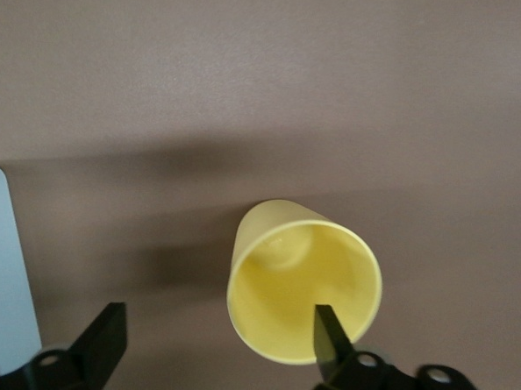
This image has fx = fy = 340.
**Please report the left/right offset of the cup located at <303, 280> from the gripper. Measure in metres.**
0.052 meters to the right

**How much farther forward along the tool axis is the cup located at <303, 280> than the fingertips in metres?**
0.068 meters

